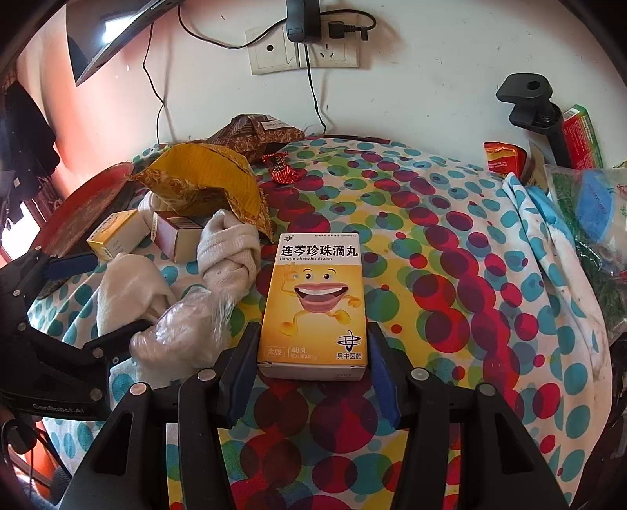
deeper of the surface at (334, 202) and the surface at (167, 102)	surface at (167, 102)
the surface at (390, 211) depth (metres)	0.207
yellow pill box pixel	(314, 302)
